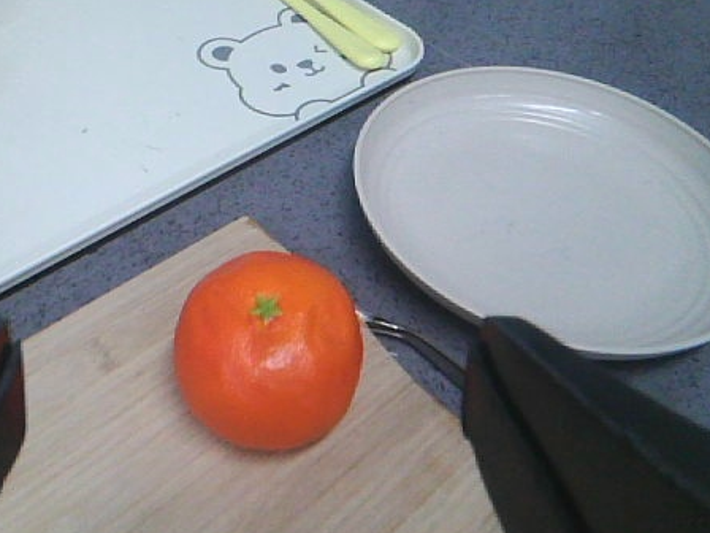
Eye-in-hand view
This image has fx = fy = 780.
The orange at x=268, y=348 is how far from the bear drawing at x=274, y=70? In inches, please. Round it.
approx. 10 inches
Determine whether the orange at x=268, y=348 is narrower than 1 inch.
no
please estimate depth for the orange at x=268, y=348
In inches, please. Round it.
approx. 10 inches
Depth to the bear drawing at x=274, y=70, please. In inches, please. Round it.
approx. 19 inches
